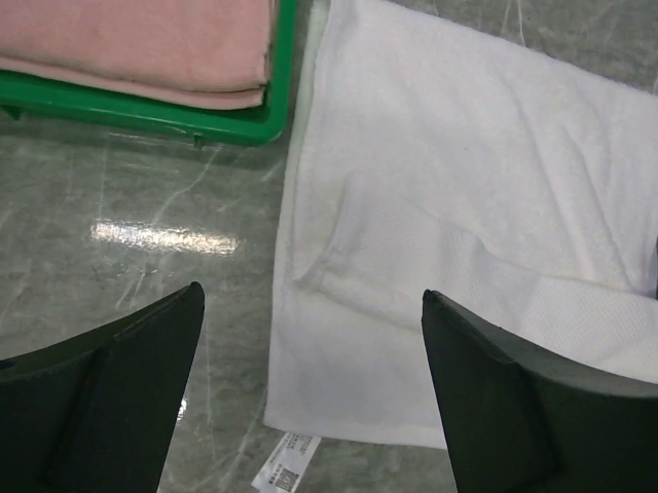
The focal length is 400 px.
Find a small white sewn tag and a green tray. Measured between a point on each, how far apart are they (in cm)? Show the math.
Small white sewn tag: at (280, 477), depth ≈ 31.8 cm
Green tray: at (33, 95), depth ≈ 24.5 cm
Gap in the image plane ≈ 31.2 cm
Depth gap = 31.8 − 24.5 = 7.3 cm
Straight-line distance = √(gap in the image plane² + depth gap²) = √(31.2² + 7.3²) = 32.0 cm
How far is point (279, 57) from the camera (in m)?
0.287
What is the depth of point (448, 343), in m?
0.118
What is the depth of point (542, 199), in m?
0.392
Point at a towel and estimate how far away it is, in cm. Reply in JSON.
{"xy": [512, 146], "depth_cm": 38.9}
